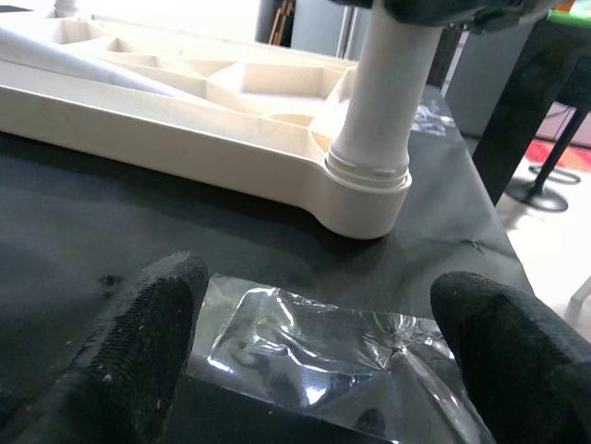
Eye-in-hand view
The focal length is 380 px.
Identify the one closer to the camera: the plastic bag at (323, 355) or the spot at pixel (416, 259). The plastic bag at (323, 355).
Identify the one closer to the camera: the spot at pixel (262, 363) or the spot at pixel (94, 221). The spot at pixel (262, 363).
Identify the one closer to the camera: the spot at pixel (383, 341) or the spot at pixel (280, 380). The spot at pixel (280, 380).
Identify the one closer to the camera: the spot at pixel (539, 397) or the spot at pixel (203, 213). The spot at pixel (539, 397).
